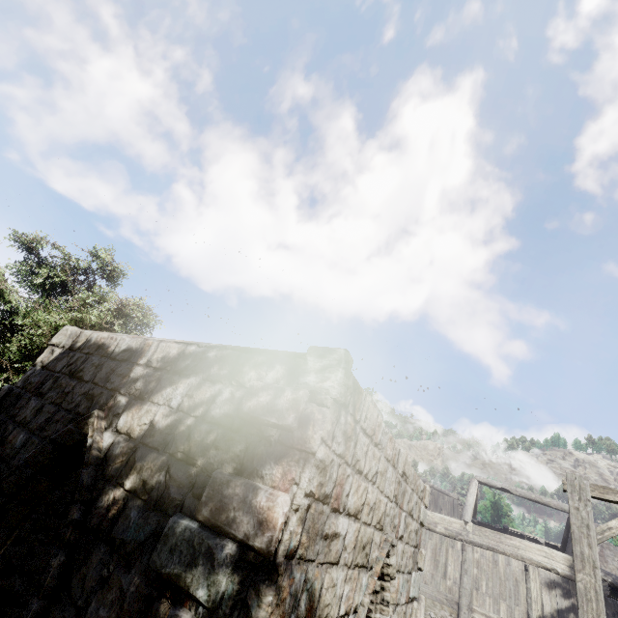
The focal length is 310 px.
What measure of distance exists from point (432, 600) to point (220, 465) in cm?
1664

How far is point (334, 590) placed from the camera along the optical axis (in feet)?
9.55

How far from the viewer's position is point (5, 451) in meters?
4.29

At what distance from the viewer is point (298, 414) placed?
2.76 m

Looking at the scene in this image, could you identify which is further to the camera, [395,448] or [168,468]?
[395,448]

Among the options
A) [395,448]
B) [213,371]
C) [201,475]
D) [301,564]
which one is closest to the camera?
[301,564]

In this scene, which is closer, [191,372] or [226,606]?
[226,606]

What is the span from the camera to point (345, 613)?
10.3 ft

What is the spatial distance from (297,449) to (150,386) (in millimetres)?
2308

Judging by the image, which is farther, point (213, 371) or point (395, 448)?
point (395, 448)

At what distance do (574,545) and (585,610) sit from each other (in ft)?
2.41

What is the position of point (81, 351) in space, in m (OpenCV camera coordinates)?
(-3.80, 0.72, 5.17)

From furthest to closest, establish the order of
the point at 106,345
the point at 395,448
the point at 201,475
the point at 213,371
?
the point at 106,345
the point at 395,448
the point at 213,371
the point at 201,475

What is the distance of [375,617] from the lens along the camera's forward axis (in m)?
4.39

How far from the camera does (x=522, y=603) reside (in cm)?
1238

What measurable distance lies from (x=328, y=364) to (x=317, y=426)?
578 millimetres

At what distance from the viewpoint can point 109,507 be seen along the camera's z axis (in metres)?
3.00

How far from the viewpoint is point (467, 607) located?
12781 mm

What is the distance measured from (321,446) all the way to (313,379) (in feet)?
1.92

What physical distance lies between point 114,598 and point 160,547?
531 millimetres

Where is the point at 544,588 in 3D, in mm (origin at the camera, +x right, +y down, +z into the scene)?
(9417, 11196, 12375)

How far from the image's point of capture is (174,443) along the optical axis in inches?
125

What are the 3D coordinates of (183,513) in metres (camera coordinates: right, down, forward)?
(-1.07, 1.75, 2.65)
